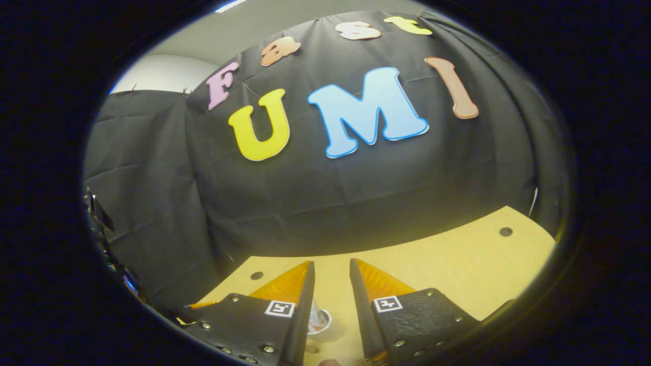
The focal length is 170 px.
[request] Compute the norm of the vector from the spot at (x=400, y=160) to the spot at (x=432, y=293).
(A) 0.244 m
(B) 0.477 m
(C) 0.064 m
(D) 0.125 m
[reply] B
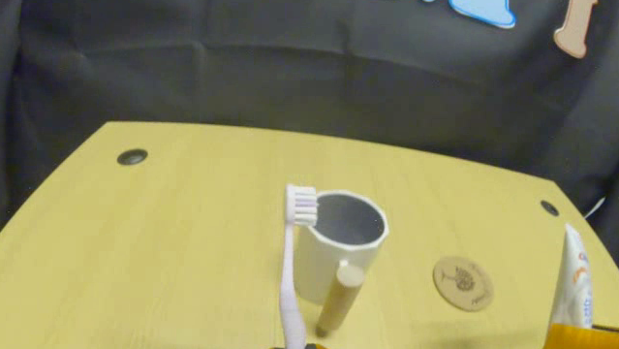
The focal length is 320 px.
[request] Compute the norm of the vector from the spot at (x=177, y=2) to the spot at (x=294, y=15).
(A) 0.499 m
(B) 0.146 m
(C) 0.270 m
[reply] C
